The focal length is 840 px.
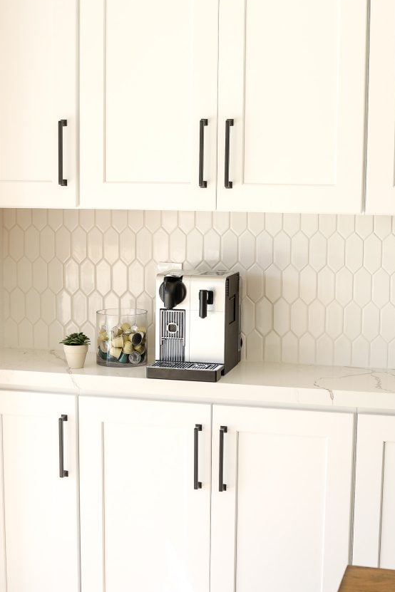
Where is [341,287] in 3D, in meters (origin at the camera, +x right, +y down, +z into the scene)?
(0.46, -0.03, 2.72)

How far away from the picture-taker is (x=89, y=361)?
275cm

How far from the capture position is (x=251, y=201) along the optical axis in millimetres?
2420

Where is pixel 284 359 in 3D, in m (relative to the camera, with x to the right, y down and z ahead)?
(0.29, 0.21, 2.78)

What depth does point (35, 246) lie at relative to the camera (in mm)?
2949

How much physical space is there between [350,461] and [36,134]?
133 cm

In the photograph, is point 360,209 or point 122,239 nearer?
point 360,209

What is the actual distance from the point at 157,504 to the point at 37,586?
0.49 metres

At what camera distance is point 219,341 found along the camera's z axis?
2.54 metres

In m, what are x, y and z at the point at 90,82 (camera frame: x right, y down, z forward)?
(-0.31, -0.63, 2.51)

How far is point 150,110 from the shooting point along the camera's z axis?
2.47m

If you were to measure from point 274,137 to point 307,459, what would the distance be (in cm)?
92

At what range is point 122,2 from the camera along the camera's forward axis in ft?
8.09

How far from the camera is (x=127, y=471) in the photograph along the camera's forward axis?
2526 mm

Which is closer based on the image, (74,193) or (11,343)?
(74,193)

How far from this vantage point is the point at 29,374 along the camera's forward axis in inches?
101

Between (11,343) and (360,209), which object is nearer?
(360,209)

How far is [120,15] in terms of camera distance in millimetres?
2471

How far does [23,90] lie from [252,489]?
53.9 inches

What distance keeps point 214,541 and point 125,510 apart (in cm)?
28

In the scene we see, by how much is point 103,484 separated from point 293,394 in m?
0.65
